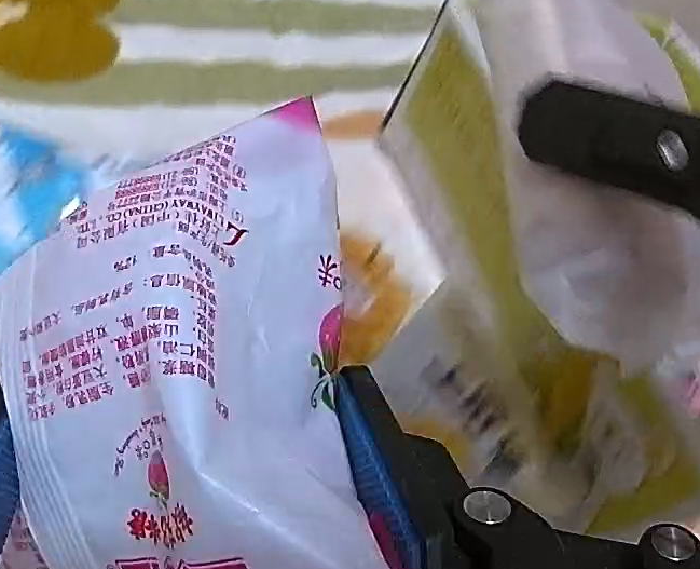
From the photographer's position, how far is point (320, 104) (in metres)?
0.74

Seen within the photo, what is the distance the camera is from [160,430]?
9.3 cm

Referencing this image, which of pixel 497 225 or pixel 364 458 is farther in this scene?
pixel 497 225

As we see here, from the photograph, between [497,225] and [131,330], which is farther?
[497,225]

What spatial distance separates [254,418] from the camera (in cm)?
10.0

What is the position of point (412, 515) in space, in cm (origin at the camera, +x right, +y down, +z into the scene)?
(1.0, 3.1, 8.7)

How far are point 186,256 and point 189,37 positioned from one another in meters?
0.71

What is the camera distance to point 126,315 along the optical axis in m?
0.10

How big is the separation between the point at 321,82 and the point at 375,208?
39.9 centimetres

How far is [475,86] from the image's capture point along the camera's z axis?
0.36m

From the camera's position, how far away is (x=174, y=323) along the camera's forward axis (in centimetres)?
10.1

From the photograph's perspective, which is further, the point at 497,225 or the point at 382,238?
the point at 382,238

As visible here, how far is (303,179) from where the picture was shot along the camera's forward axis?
0.419 feet

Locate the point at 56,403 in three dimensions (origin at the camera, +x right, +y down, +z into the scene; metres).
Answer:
(-0.047, 0.020, 0.099)

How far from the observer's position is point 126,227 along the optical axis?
112 mm

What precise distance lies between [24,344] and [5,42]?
26.20 inches

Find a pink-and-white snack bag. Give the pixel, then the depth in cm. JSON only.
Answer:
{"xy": [186, 403], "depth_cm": 9.4}
